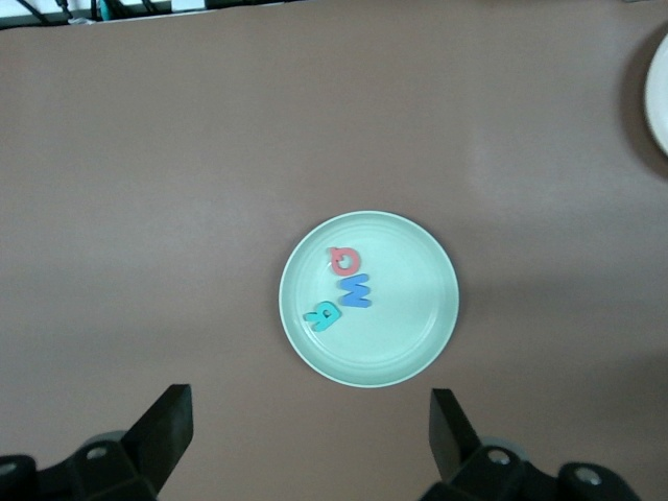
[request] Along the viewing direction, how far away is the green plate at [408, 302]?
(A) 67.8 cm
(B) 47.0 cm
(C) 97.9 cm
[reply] B
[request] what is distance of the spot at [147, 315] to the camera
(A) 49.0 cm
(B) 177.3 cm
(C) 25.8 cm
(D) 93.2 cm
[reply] A
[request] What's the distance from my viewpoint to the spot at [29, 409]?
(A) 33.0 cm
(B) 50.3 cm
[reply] B
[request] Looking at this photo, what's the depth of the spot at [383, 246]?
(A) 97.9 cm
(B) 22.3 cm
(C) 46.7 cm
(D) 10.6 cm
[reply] C
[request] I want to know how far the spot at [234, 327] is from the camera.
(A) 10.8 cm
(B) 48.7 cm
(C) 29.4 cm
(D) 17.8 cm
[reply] B
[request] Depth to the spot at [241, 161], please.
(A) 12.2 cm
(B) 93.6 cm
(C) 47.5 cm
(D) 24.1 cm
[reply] C
